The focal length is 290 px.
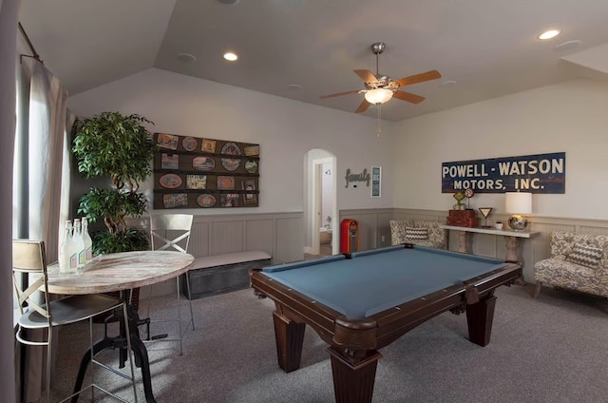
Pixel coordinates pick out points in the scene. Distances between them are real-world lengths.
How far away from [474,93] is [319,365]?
15.0ft

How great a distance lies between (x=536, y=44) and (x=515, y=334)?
2.96 m

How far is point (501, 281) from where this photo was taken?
2184 mm

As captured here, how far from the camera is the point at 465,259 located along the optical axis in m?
2.73

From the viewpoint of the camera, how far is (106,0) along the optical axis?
6.64ft

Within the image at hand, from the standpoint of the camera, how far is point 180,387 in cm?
200

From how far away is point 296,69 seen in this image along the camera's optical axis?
3758 millimetres

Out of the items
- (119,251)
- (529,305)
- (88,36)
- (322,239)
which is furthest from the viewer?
(322,239)

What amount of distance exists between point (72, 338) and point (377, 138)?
578cm

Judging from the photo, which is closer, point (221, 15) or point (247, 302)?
point (221, 15)

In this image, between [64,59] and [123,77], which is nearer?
[64,59]

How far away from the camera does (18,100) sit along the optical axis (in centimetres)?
186

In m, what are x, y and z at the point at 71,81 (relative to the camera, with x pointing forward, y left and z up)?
(2.82, 2.26, 1.17)

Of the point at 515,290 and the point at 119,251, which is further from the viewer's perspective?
the point at 515,290

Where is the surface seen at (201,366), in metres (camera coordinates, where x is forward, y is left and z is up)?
(2.24, 0.79, -1.27)

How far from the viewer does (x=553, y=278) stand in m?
3.54

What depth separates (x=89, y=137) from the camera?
105 inches

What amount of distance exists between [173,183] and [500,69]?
449 centimetres

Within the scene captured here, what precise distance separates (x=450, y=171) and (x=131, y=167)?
5.16 m

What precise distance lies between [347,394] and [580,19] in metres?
3.67

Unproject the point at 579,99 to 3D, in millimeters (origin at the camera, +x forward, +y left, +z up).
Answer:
(3959, -3753, 1394)

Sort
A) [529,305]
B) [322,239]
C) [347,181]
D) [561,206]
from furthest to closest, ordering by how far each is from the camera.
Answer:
1. [322,239]
2. [347,181]
3. [561,206]
4. [529,305]

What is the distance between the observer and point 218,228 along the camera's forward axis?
425 cm
